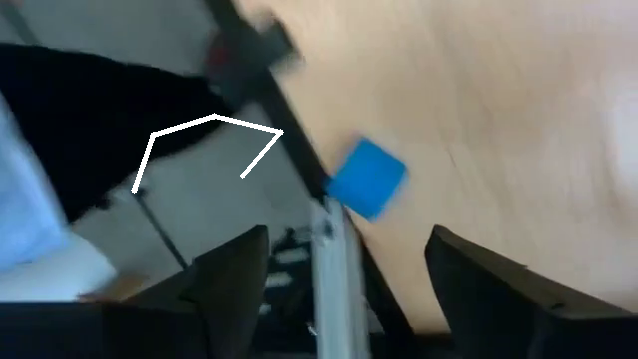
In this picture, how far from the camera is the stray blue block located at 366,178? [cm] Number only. 16.8
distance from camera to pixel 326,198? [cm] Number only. 19.6
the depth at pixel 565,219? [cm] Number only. 14.7
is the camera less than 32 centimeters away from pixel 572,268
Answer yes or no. yes
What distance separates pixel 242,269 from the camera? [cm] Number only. 7.6
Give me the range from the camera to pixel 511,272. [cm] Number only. 7.2
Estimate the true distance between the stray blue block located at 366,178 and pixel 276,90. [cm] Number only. 7.0
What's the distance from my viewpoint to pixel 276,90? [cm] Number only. 17.9
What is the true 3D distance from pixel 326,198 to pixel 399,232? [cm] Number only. 4.7
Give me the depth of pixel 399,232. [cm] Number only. 18.9
